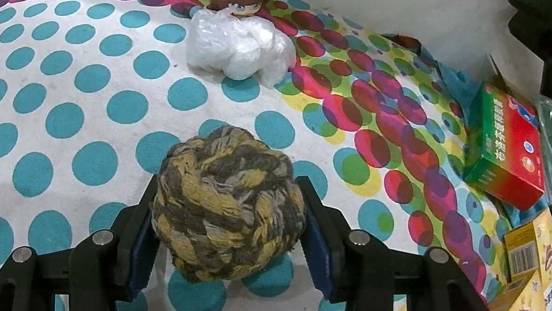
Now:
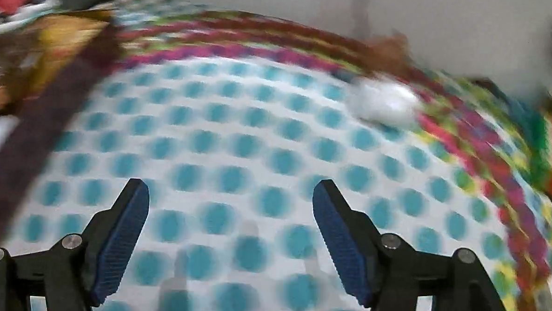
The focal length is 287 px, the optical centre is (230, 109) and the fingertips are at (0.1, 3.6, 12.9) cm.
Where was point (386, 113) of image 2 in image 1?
[228, 58]
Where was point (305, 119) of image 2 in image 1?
[116, 66]
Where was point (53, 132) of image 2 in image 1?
out of view
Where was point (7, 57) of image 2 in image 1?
out of view
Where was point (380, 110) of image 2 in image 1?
[217, 53]
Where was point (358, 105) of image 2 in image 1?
[189, 46]
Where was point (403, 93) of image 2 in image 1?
[261, 33]
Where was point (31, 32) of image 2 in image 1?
out of view
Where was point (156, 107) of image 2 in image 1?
out of view
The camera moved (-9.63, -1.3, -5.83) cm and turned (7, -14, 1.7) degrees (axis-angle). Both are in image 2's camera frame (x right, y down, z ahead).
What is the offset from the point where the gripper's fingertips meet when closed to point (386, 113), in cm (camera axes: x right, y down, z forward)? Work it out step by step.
In image 1: (228, 58)
Lens distortion: too large to triangulate
Depth: about 22.0 cm
Right of the camera: about 13.4 cm
Down from the camera: about 0.3 cm
From the fingertips = (right, down, depth) - fingertips = (13.4, 0.3, 22.0) - (0.1, 3.6, 12.9) = (13.3, -3.3, 9.1) cm
If I closed now, would that point be between the fingertips? no
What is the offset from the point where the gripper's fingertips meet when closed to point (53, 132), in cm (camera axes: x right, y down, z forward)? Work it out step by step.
In image 1: out of view, so can't triangulate
Depth: about 23.0 cm
Right of the camera: about -16.5 cm
Down from the camera: about 2.1 cm
From the fingertips = (right, down, depth) - fingertips = (-16.5, 2.1, 23.0) - (0.1, 3.6, 12.9) = (-16.6, -1.5, 10.1) cm
If I closed now, would that point be between the fingertips? no
